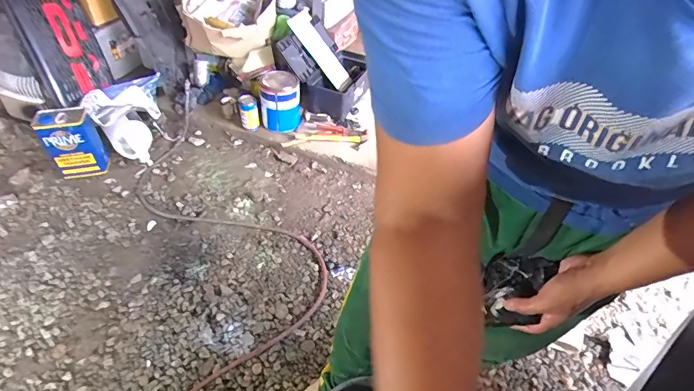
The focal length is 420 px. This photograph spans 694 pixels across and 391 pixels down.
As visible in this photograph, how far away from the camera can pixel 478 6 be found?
21.5cm

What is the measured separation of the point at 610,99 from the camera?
9.71 inches

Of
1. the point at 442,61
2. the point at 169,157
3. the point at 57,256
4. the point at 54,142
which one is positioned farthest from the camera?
the point at 169,157

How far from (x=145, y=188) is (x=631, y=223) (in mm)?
1623

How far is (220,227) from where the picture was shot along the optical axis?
1.501 m

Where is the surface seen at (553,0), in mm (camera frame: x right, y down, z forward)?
(103, -97, 208)

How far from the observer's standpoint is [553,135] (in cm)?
30.0

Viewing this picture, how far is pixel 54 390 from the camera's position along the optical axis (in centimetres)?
110.2

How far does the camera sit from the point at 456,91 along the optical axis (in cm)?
25.6

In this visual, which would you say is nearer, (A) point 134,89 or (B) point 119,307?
(B) point 119,307

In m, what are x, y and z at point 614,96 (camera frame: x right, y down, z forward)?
(0.156, -0.058, 0.243)

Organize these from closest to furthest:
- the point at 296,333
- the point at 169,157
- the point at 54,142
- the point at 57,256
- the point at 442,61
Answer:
the point at 442,61, the point at 296,333, the point at 57,256, the point at 54,142, the point at 169,157

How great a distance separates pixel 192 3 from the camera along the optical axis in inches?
70.57

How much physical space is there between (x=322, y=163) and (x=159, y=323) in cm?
85.6

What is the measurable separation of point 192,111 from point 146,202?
1.621 feet

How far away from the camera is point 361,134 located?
1780 mm

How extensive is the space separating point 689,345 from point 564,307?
0.126 meters

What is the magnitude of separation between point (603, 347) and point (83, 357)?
1506 millimetres

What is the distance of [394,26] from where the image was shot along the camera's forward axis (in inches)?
9.37

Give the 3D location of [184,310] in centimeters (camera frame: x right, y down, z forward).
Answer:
(-49.5, 34.9, 126.8)

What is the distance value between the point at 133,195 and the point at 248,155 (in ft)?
1.572

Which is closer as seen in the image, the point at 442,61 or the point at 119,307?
the point at 442,61

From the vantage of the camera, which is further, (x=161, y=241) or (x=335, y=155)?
(x=335, y=155)
